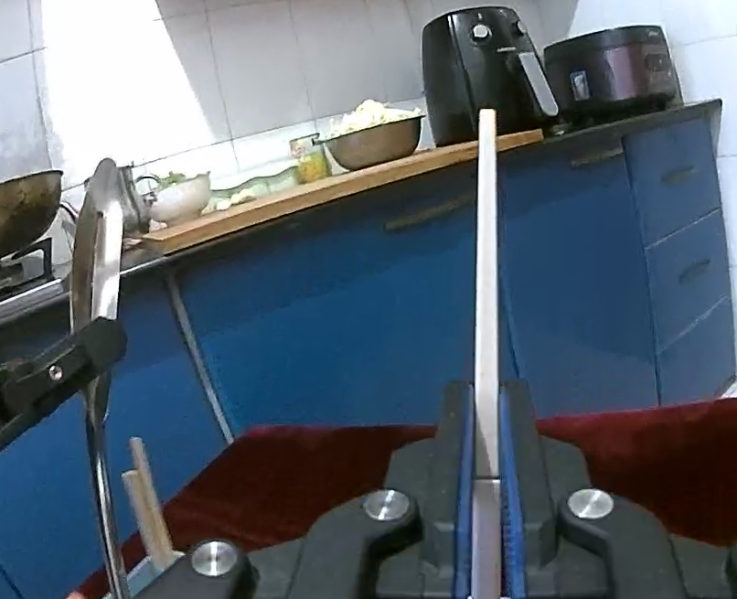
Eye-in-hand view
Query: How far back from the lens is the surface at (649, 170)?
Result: roughly 1022 millimetres
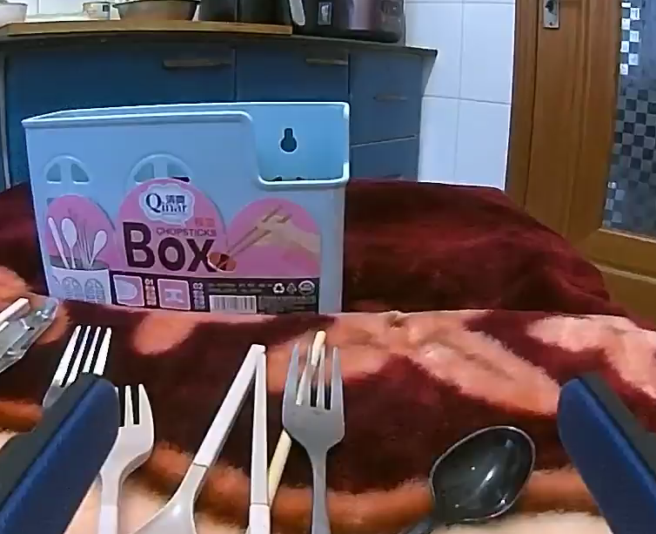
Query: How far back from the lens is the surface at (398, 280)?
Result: roughly 348 millimetres
